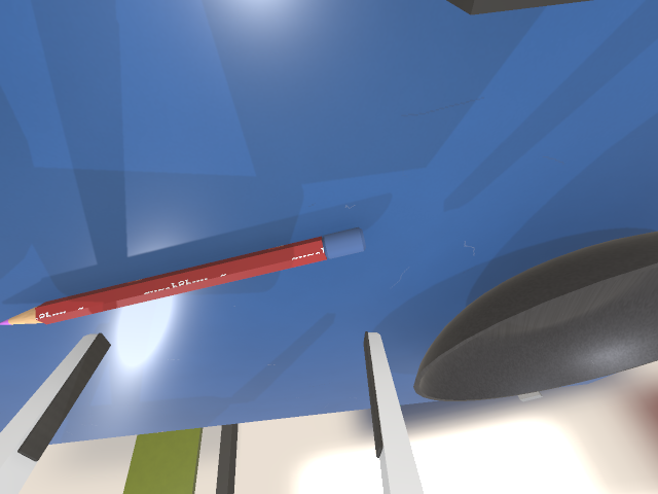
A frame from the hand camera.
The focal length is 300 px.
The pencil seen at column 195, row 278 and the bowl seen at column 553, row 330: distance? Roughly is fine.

222 mm

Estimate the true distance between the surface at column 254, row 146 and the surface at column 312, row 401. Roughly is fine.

266 mm

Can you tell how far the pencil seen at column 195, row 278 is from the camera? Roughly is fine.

102 mm

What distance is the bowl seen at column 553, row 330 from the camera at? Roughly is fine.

197 mm

